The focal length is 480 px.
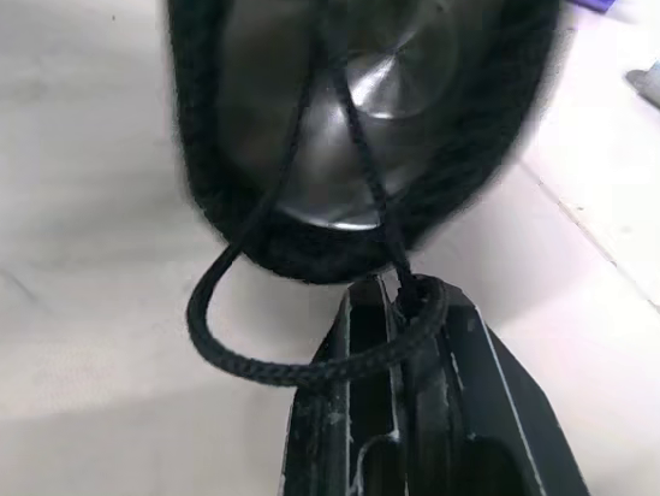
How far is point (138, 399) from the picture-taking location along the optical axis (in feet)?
0.31

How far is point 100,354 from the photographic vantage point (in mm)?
98

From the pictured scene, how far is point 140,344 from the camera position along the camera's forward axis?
0.10 meters

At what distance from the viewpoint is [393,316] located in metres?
0.07

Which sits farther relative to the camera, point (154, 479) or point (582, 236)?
point (582, 236)

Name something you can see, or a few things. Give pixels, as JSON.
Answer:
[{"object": "metal cup", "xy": [379, 72]}, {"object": "thin black cord", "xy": [253, 361]}]

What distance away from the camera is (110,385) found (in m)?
0.09

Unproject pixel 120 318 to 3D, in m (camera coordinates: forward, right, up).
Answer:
(0.103, -0.045, -0.015)

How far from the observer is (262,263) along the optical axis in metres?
0.08

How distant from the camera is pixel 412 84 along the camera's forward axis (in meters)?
0.09

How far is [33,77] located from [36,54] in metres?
0.01

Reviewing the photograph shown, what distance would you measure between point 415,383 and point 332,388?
0.039 feet

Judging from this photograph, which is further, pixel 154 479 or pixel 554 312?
pixel 554 312

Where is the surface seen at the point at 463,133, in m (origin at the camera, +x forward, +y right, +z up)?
(0.081, 0.023, 0.020)

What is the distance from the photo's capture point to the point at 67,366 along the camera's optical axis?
95 millimetres

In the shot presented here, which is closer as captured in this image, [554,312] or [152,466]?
[152,466]

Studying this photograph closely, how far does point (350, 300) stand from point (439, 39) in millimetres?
49
